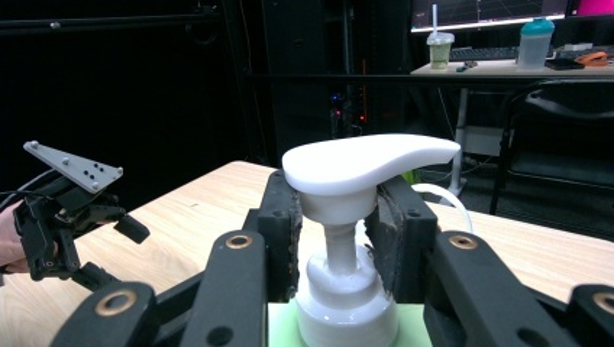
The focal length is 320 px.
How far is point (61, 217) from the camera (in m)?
0.323
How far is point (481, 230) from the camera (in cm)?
49.5
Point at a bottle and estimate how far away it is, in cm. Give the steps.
Pixel: (537, 29)
Endpoints: (520, 40), (547, 47)
Span in pixels = √((547 - 520)² + (47 - 40)²) = 28 px
Physical span ≈ 8.7 cm
Depth = focal length · physical span / span in pixels = 320 · 8.7 / 28 = 99.4 cm
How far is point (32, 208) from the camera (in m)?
0.301
